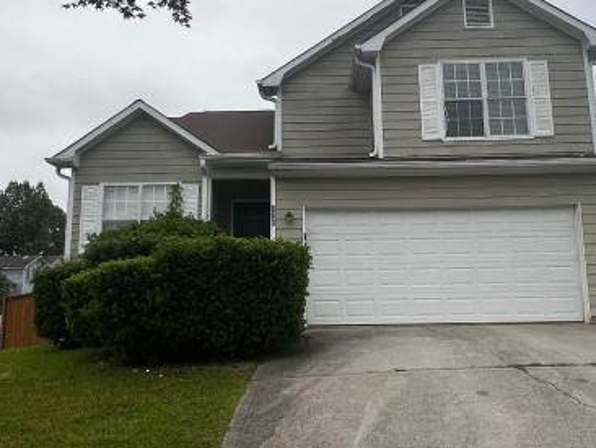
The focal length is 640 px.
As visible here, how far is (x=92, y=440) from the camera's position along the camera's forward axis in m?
5.53

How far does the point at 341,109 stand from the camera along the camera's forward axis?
47.0ft

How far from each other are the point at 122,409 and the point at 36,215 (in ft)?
261

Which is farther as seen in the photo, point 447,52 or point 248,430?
point 447,52

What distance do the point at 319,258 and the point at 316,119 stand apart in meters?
3.89

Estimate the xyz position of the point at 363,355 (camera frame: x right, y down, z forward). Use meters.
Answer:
(0.87, 1.74, 8.49)

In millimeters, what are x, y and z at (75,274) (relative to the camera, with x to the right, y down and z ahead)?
(-3726, 845, 10892)

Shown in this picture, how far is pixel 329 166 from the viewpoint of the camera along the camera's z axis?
11.8m

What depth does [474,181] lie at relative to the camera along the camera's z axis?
11917mm

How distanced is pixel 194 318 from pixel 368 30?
919cm

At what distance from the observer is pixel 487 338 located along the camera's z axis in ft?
31.4

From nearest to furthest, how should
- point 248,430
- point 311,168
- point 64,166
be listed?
point 248,430
point 311,168
point 64,166

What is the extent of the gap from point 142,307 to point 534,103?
8451mm

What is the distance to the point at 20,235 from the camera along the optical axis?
79186 millimetres

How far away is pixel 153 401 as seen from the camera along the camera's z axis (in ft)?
22.2

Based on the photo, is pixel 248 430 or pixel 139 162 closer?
pixel 248 430

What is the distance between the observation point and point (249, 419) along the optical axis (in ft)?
19.8

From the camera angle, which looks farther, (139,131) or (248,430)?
(139,131)

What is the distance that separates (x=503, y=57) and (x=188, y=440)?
1016cm

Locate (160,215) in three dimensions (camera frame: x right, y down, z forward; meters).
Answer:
(-2.56, -0.15, 12.04)

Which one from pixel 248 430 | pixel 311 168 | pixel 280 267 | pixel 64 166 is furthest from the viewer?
pixel 64 166

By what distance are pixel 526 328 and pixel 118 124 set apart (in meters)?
9.50

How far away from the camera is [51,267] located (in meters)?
12.7
